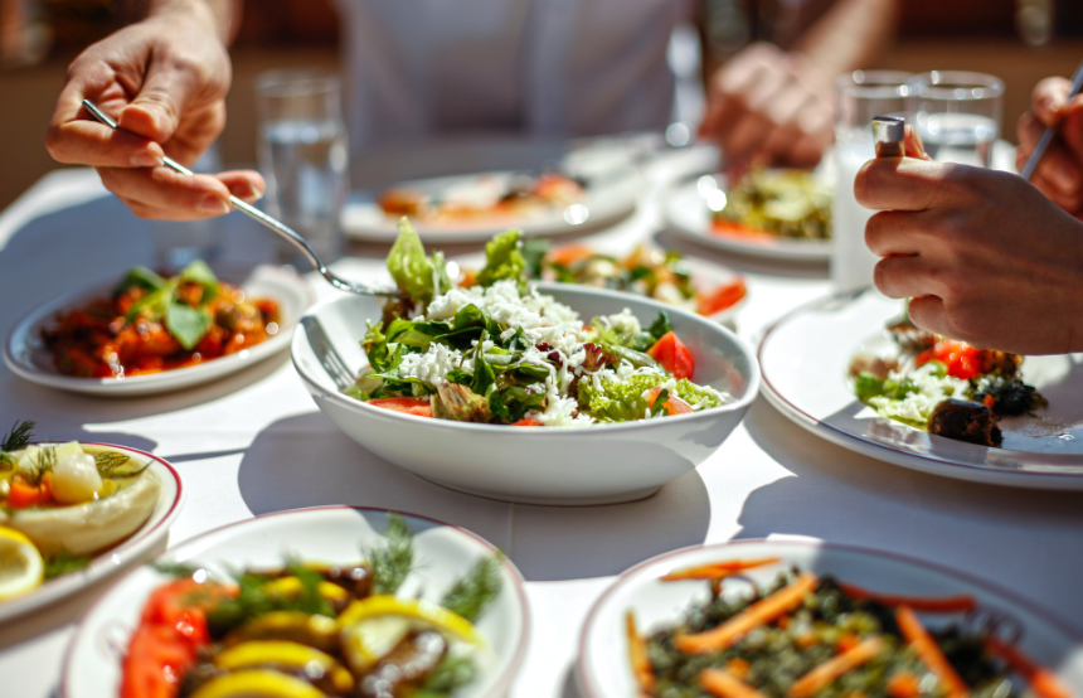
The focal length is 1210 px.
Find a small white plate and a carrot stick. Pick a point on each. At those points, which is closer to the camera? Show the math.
Small white plate: pixel (700, 231), depth ~ 90.5 cm
Carrot stick: pixel (912, 600), depth ~ 47.1 cm
Comparison: 47.1 < 90.5
Closer to the camera: carrot stick
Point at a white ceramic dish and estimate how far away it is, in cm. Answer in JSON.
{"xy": [545, 446], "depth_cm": 52.2}
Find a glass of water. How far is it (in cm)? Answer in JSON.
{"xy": [849, 161], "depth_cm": 77.3}
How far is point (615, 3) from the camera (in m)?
1.221
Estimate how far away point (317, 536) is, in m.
0.507
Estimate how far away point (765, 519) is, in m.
0.558
